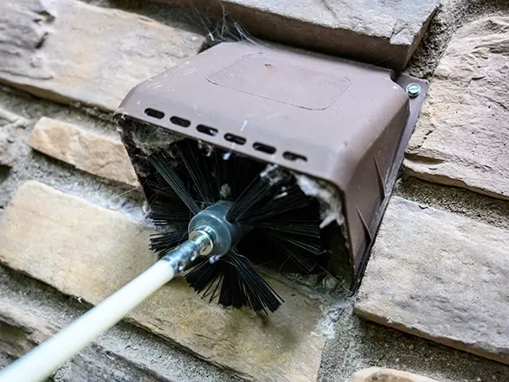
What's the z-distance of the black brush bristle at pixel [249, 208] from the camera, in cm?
46.4 cm
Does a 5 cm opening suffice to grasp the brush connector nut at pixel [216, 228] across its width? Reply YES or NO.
YES
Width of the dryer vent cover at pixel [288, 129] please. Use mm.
147 mm
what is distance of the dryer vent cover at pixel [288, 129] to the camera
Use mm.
437 mm
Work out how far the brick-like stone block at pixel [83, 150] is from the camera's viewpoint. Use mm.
563 mm
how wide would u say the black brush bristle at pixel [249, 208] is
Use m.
0.111 m
